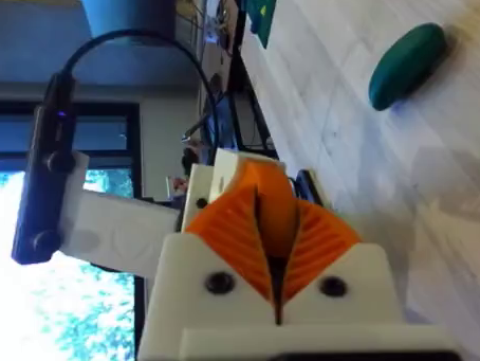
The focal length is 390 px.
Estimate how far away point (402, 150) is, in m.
0.353
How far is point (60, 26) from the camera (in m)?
3.647
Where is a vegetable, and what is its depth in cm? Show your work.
Position in the image: (409, 65)
Opposite edges: (370, 101), (442, 29)
Apparent size = √((442 - 370)² + (101 - 29)²) = 102 px
True size ≈ 8.1 cm
Distance from the camera = focal length × true size / apparent size = 390 × 8.1 / 102 = 31.0 cm
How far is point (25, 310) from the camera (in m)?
3.071
